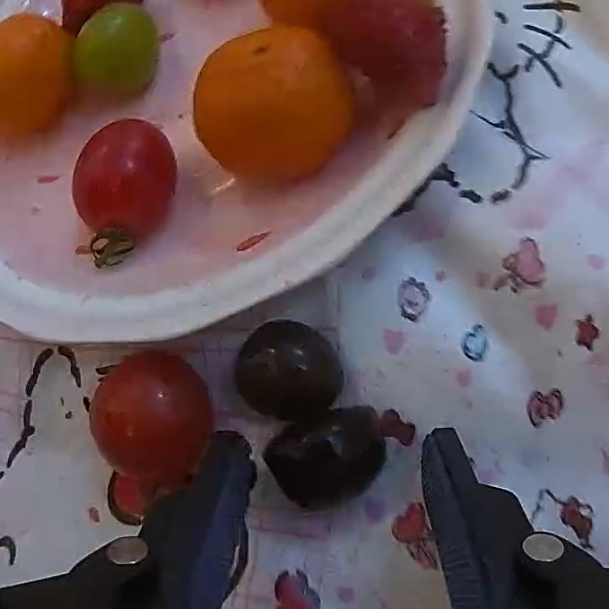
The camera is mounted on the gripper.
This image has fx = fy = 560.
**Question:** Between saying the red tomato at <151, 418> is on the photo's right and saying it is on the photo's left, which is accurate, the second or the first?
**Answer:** the second

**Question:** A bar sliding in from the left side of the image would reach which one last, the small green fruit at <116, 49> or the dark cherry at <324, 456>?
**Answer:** the dark cherry

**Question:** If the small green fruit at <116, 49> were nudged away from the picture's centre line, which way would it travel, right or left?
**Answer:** left

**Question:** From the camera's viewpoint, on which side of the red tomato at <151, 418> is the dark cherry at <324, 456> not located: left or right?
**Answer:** left

